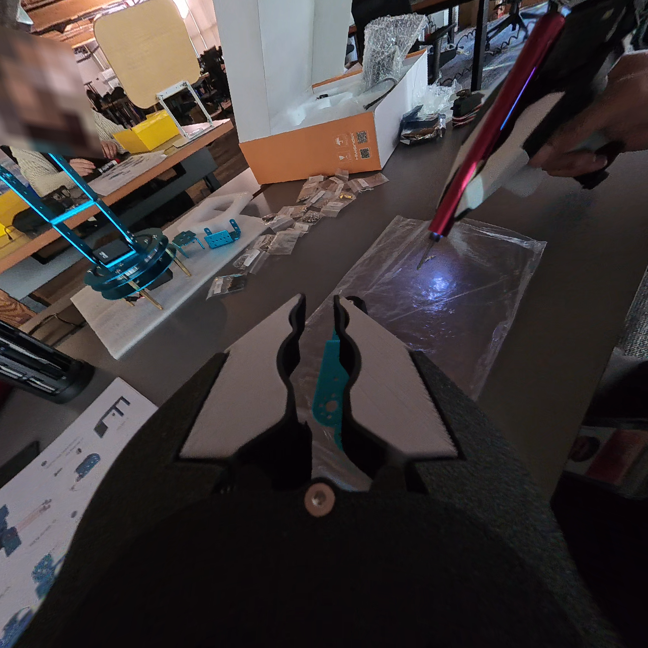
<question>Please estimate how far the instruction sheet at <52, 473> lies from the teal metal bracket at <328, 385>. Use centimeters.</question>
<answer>About 30.8 cm</answer>
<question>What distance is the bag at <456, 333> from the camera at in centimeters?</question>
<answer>About 23.6 cm</answer>
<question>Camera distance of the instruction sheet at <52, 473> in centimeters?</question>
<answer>About 27.1 cm</answer>
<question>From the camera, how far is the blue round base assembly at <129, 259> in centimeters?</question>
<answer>About 36.0 cm</answer>
